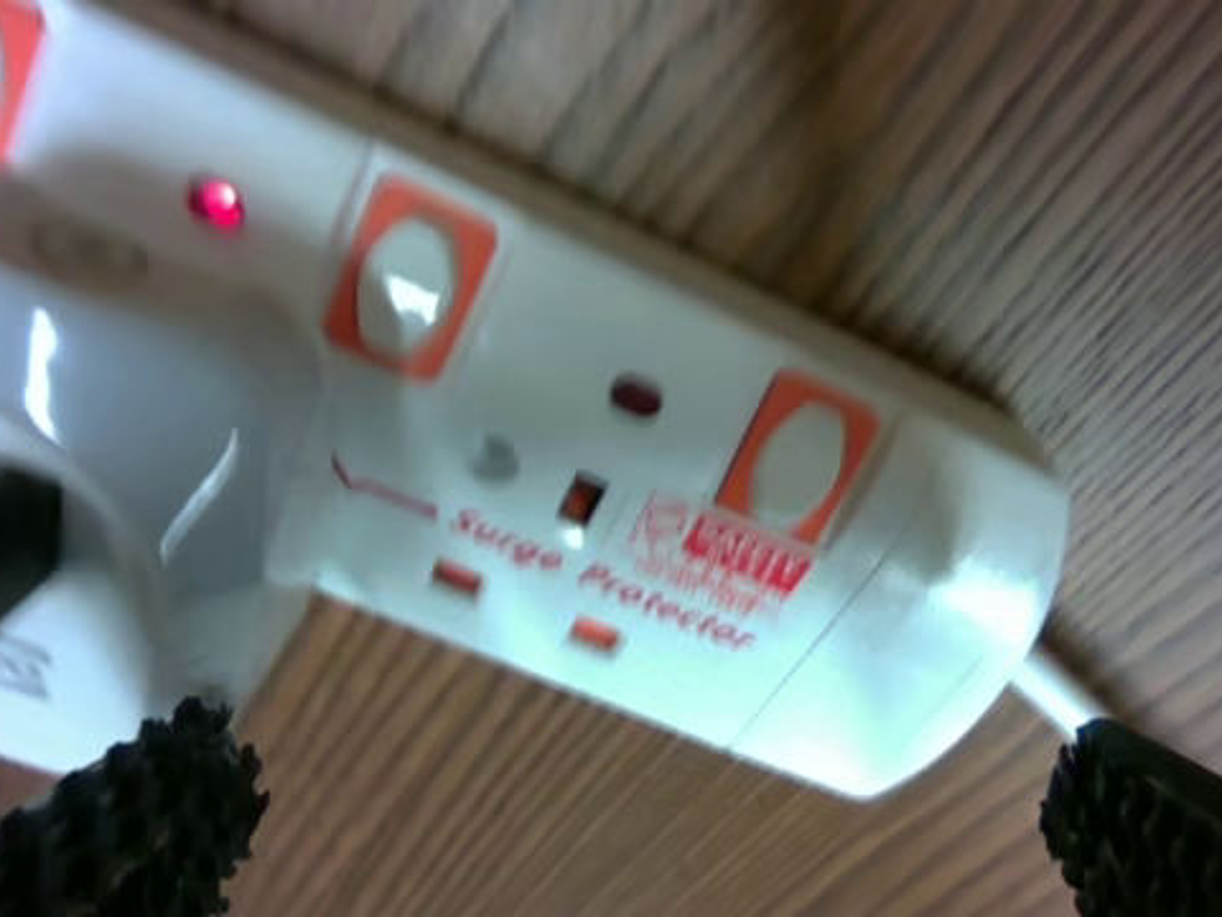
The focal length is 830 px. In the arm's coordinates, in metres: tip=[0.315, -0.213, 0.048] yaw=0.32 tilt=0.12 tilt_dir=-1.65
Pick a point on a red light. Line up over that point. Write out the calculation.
Red light: at (215, 199)
Going straight down, the gripper lands at: (678, 604)
Error right in the image ≈ -0.053 m
Error up in the image ≈ 0.056 m
Image right, in the arm's axes = (cos(yaw), sin(yaw)) = (cos(0.32), sin(0.32)) = (0.949, 0.315)
Image up, in the arm's axes = (-sin(yaw), cos(yaw)) = (-0.315, 0.949)
Move = error right · image right + error up · image up = -0.053 · (0.949, 0.315) + 0.056 · (-0.315, 0.949) = (-0.068, 0.036) m
Target = tip + move = (0.315, -0.213) + (-0.068, 0.036) = (0.247, -0.177) m
Distance to move = √((-0.068)² + 0.036²) = 0.077 m
Lined up before moving (within 0.02 m)? 0.077 ≥ 0.02, so no
